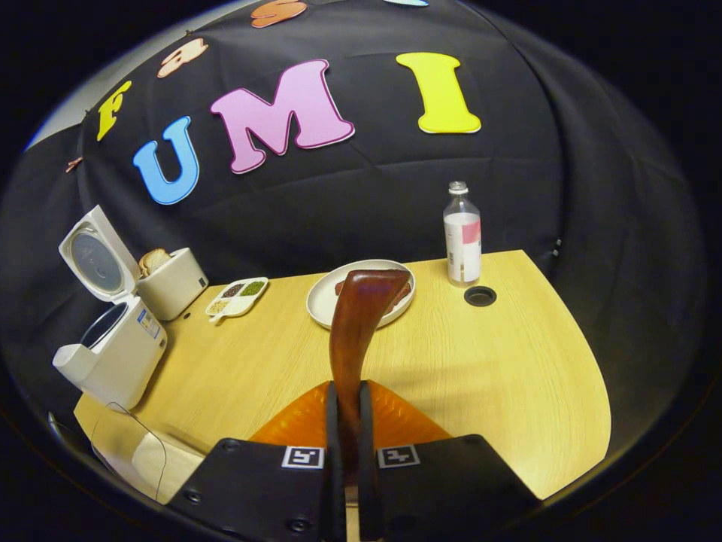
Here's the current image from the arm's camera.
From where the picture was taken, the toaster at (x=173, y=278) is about 54.0 cm away.
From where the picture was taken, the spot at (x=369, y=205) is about 58.1 cm away.
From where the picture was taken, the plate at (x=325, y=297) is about 45.8 cm away.
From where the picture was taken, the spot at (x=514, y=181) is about 49.4 cm away.
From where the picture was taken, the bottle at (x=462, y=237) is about 33.9 cm away.
